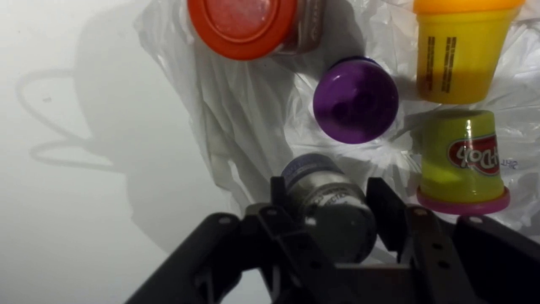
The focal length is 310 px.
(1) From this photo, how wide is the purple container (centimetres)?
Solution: 4.5 centimeters
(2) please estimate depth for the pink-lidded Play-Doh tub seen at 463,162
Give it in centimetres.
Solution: 18.3 centimeters
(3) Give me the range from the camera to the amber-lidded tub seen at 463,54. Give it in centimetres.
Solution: 15.9 centimeters
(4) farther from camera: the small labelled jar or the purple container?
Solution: the purple container
